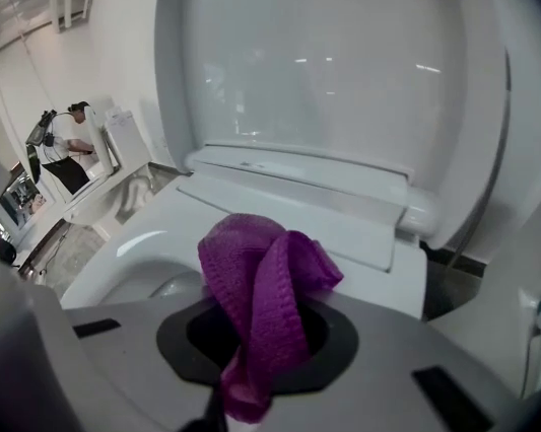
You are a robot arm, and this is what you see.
Input: What's the camera-distance offset of the surface at x=150, y=151 beyond the surface at x=386, y=208? Use a full sentence.
Output: The depth gap between the surface at x=386, y=208 and the farther surface at x=150, y=151 is 52.2 inches.
Input: How far off is the surface at x=192, y=182 from whoever took this picture? Use a full sentence.
Output: Along the camera's viewing axis, the surface at x=192, y=182 is 9.7 inches out.
Input: distance from the surface at x=192, y=182 to the surface at x=397, y=195? Use a full sentence.
Output: The 3D distance between the surface at x=192, y=182 and the surface at x=397, y=195 comes to 11.4 inches.
